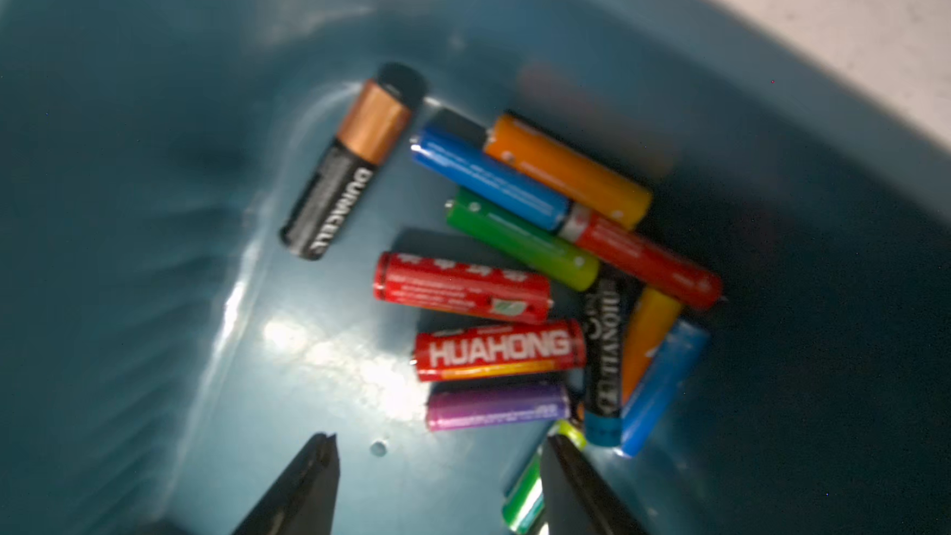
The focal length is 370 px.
I can touch the red cell lettered HUAHONG seen at (496, 349) with my fingertips by moving 0.02 m to the right, 0.02 m up and 0.02 m forward.
